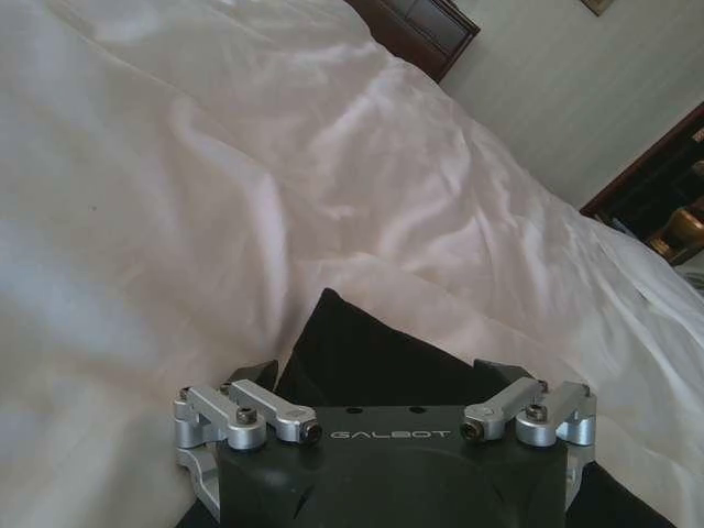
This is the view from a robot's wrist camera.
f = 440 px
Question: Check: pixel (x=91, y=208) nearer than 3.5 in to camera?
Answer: no

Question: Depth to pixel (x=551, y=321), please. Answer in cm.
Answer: 46.0 cm

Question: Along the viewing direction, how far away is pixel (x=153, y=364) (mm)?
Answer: 159 mm

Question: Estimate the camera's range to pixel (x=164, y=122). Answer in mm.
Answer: 255 mm

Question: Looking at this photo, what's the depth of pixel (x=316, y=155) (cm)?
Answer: 40.0 cm

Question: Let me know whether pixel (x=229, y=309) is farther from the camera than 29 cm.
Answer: no

